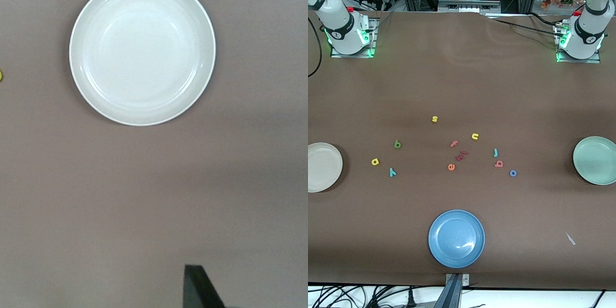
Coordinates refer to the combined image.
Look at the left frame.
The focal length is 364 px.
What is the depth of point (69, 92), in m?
0.533
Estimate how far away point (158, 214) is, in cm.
58.6
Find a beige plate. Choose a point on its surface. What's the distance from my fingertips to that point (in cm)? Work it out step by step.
Where the fingertips would meet: at (80, 272), depth ≈ 16.4 cm
Beige plate: at (142, 51), depth ≈ 50.8 cm
Forward = object depth − fingertip depth = 50.8 − 16.4 = 34.4 cm
Right of the fingertips ≈ 6.5 cm
Down from the fingertips ≈ -18.5 cm
Total distance = √(forward² + right² + down²) = √(34.4² + 6.5² + (-18.5)²) = 39.6 cm
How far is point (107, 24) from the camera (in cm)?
49.8
